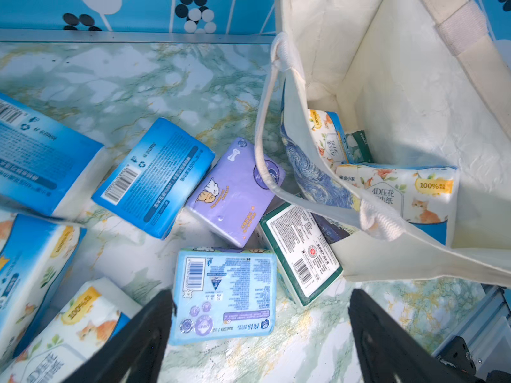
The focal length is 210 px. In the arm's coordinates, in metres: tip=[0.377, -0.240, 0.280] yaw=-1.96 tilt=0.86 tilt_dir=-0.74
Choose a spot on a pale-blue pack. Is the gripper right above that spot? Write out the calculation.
Pale-blue pack: pixel (224, 280)
Going straight down, the gripper lands at: (198, 272)
Error right in the image ~ 0.036 m
Error up in the image ~ -0.009 m
Image right, in the arm's axes = (cos(yaw), sin(yaw)) = (cos(-1.96), sin(-1.96)) = (-0.379, -0.925)
Image up, in the arm's axes = (-sin(yaw), cos(yaw)) = (0.925, -0.379)
Move = error right * image right + error up * image up = 0.036 * (-0.379, -0.925) + (-0.009) * (0.925, -0.379) = (-0.022, -0.030) m
Goal = tip + move = (0.377, -0.240) + (-0.022, -0.030) = (0.355, -0.270) m
Distance to move = sqrt((-0.022)**2 + (-0.030)**2) = 0.037 m
Lined up (within 0.02 m)? 0.037 >= 0.02, so no
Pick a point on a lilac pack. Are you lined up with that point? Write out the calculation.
Lilac pack: pixel (231, 198)
Going straight down, the gripper lands at: (198, 272)
Error right in the image ~ 0.037 m
Error up in the image ~ 0.091 m
Image right, in the arm's axes = (cos(yaw), sin(yaw)) = (cos(-1.96), sin(-1.96)) = (-0.379, -0.925)
Image up, in the arm's axes = (-sin(yaw), cos(yaw)) = (0.925, -0.379)
Move = error right * image right + error up * image up = 0.037 * (-0.379, -0.925) + 0.091 * (0.925, -0.379) = (0.070, -0.069) m
Goal = tip + move = (0.377, -0.240) + (0.070, -0.069) = (0.447, -0.309) m
Distance to move = sqrt(0.070**2 + (-0.069)**2) = 0.098 m
Lined up (within 0.02 m)? 0.098 >= 0.02, so no
